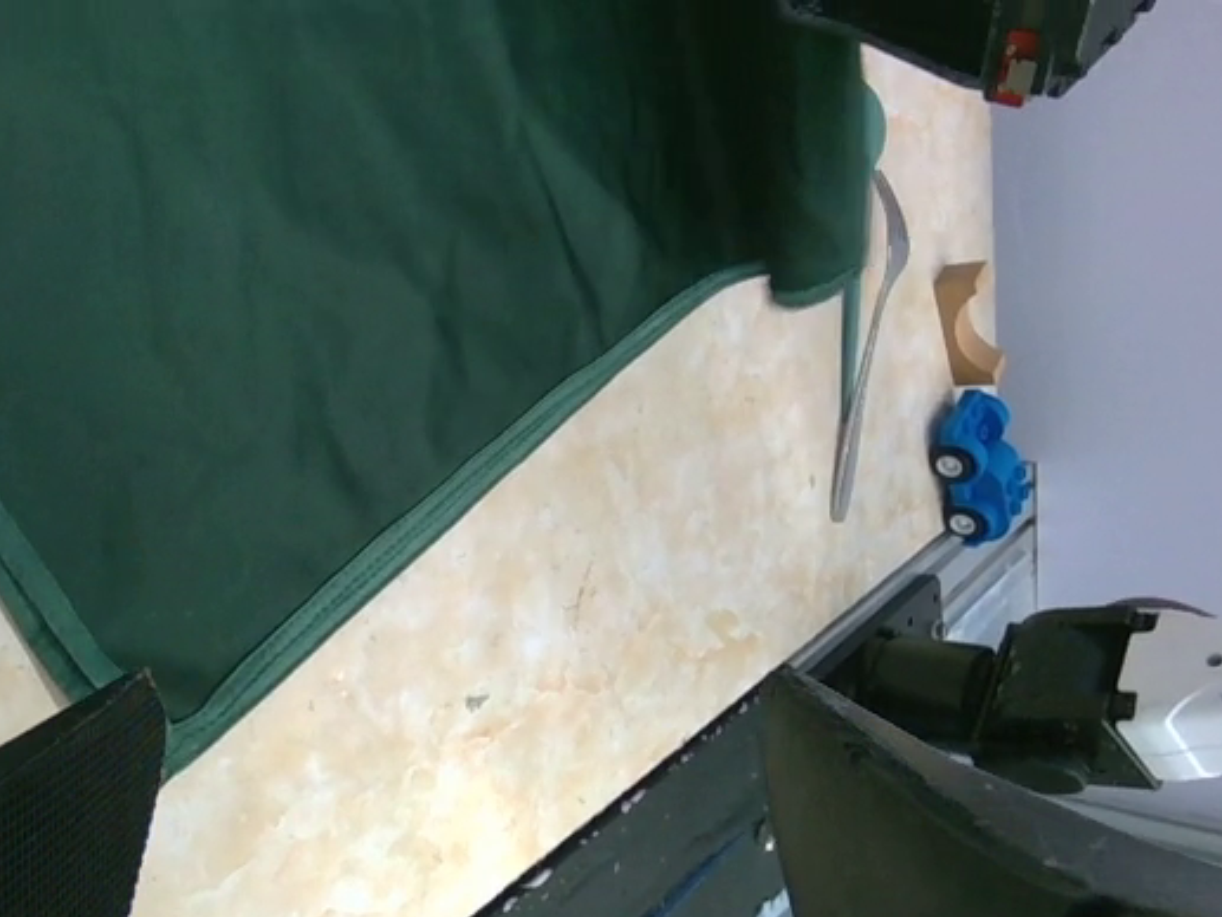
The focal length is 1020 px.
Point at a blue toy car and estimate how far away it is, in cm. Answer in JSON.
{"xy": [977, 462], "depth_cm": 63.4}
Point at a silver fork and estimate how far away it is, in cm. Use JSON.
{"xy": [852, 402], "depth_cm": 56.0}
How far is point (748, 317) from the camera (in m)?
0.48
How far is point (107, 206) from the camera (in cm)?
25.6
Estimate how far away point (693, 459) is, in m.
0.46
